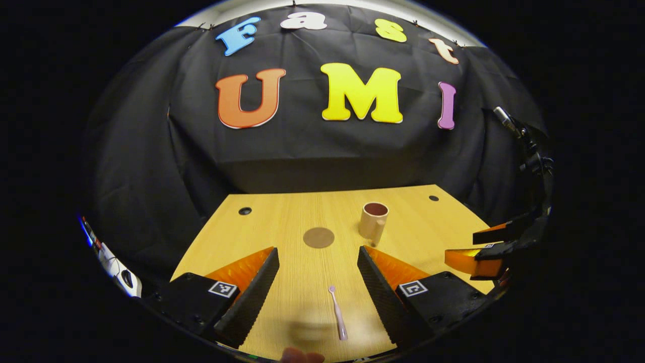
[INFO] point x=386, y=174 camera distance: 706 millimeters
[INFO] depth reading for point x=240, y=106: 487 millimeters
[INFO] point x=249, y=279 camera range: 83 millimeters
